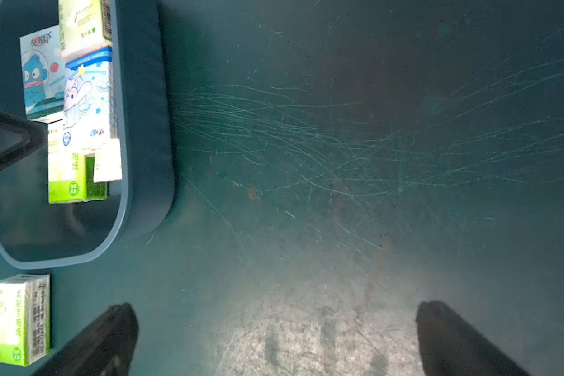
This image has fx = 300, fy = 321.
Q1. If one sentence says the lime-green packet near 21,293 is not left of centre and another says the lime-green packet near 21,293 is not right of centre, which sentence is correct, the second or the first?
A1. the second

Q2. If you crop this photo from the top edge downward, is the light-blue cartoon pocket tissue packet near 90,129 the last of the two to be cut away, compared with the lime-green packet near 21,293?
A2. no

